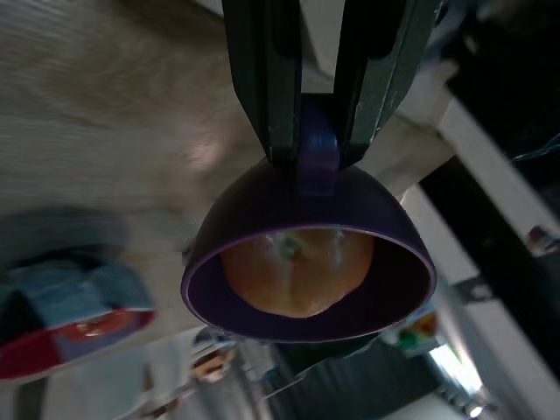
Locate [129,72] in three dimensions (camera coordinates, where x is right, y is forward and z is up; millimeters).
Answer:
(-88, 207, 79)

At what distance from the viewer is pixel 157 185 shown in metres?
0.309

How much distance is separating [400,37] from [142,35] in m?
0.174

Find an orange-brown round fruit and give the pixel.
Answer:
[293,271]

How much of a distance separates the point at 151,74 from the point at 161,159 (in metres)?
0.083

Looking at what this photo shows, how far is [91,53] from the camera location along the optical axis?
188mm

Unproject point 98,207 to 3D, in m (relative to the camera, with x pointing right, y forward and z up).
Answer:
(-0.156, 0.303, -0.001)

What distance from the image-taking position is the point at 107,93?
0.213 metres

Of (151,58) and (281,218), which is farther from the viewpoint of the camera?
(151,58)

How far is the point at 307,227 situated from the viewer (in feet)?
0.269

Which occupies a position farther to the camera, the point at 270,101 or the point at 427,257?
the point at 427,257

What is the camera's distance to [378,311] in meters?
0.142

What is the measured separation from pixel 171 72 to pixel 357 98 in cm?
18.5

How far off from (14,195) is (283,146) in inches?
10.17

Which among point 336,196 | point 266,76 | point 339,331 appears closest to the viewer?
point 266,76

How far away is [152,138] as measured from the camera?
0.858 feet

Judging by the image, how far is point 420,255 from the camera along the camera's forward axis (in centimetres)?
10.8

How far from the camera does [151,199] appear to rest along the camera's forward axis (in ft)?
1.057
